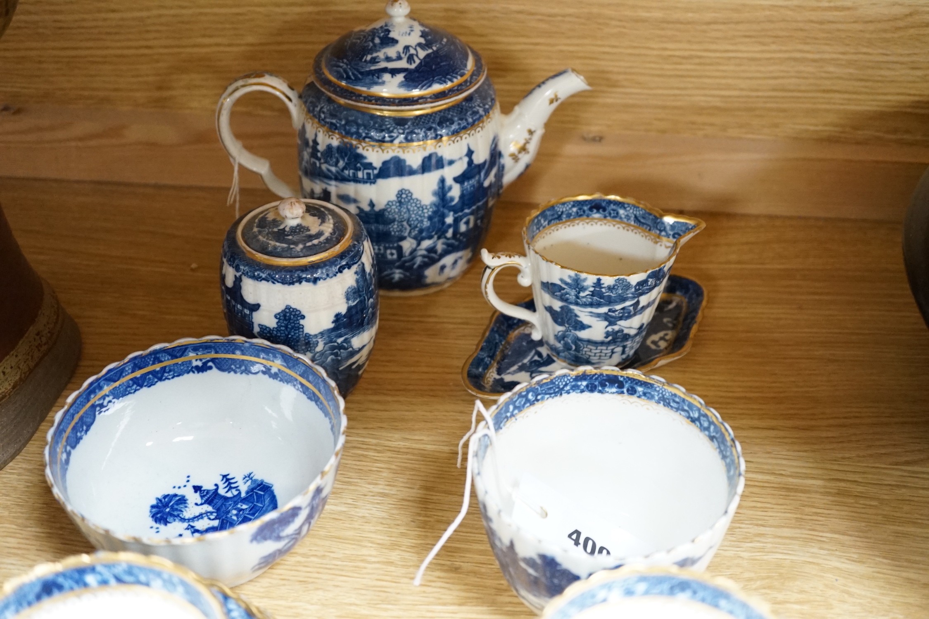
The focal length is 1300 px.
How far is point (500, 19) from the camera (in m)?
0.788
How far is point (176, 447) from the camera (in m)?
0.668
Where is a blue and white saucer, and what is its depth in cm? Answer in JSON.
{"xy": [534, 358], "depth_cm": 72.5}
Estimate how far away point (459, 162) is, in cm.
70.0
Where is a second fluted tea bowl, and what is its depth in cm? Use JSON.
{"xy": [200, 454], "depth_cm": 66.7}
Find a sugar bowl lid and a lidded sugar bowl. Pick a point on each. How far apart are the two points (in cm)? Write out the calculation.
Sugar bowl lid: at (295, 232), depth ≈ 65.0 cm
Lidded sugar bowl: at (304, 283), depth ≈ 63.6 cm
Offset in the image plane ≈ 2.7 cm
Depth offset = 65.0 - 63.6 = 1.4 cm
Distance = sqrt(offset in the image plane^2 + depth offset^2) = sqrt(2.7^2 + 1.4^2) = 3.0 cm
